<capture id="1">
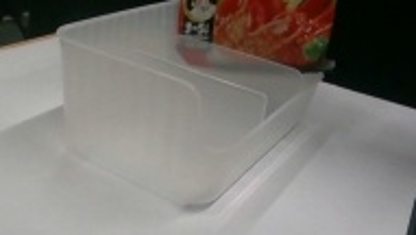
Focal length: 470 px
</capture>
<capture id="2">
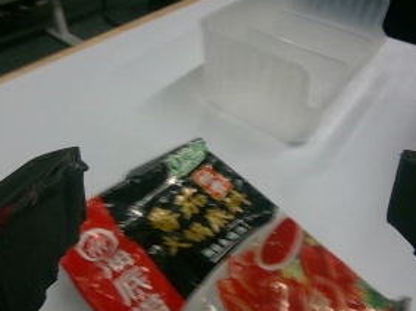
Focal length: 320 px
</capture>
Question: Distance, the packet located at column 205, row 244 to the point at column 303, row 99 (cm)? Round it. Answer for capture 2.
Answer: 15

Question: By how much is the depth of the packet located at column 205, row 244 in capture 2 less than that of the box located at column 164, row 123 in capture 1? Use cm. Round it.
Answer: 8

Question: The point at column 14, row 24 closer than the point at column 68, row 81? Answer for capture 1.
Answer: nope

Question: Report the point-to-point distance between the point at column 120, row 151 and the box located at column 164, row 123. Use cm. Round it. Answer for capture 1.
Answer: 5

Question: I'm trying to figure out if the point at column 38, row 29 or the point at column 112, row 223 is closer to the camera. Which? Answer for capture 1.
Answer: point at column 112, row 223

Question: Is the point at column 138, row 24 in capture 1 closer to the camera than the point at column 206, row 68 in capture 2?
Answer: nope

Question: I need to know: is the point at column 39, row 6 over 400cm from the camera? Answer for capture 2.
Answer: nope

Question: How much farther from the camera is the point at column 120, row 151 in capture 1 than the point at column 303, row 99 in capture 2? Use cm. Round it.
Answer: 5

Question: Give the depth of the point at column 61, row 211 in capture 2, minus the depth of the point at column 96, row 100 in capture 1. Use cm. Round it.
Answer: -24

